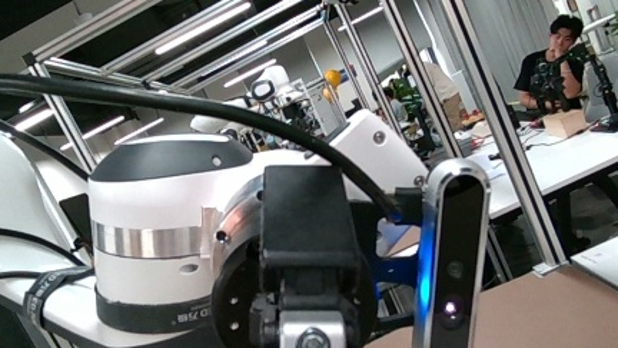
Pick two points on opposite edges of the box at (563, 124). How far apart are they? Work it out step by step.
True size: about 19.0 cm
Opposite edges: (545, 128), (585, 121)
Apparent size = sqrt((585 - 545)^2 + (128 - 121)^2) = 41 px
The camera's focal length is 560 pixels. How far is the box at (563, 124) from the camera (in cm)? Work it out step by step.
Depth = focal length * true size / apparent size = 560 * 19.0 / 41 = 259.5 cm
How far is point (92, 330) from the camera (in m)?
0.328
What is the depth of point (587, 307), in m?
1.060
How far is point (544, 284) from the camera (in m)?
1.236
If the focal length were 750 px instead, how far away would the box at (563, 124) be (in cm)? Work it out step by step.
Depth = focal length * true size / apparent size = 750 * 19.0 / 41 = 347.6 cm
